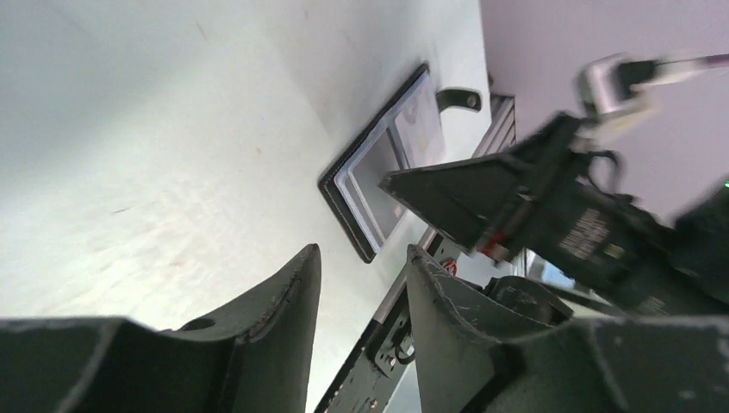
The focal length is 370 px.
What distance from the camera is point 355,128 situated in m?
0.281

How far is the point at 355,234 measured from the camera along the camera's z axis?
302 millimetres

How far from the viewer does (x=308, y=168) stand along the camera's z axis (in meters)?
0.251

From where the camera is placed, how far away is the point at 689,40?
369 millimetres

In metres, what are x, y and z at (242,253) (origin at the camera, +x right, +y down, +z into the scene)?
(-0.074, 0.029, 0.225)

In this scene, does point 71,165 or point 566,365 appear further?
point 71,165

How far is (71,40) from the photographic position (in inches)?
5.44

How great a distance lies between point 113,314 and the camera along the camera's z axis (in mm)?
173

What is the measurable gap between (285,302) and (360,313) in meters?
0.276

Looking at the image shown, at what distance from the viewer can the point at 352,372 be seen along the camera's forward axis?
1.192ft

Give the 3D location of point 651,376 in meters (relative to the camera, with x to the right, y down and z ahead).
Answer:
(0.024, 0.014, 0.030)

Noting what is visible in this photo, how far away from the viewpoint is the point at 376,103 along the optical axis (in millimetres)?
295

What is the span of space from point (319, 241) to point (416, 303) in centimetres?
17.7

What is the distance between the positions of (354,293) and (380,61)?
19.8 centimetres

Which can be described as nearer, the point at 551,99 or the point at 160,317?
the point at 160,317

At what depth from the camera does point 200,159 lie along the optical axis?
0.621 feet

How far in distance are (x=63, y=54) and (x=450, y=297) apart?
0.162 meters

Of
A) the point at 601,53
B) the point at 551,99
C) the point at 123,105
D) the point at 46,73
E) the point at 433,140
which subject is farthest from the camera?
the point at 551,99

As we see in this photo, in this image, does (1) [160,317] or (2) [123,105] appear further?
(1) [160,317]

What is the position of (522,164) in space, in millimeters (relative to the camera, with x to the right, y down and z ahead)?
(95, -25, 222)

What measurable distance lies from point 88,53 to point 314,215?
158 mm

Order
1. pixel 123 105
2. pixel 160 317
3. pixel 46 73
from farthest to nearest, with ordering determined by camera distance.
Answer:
pixel 160 317, pixel 123 105, pixel 46 73

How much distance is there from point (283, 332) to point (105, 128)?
0.431ft
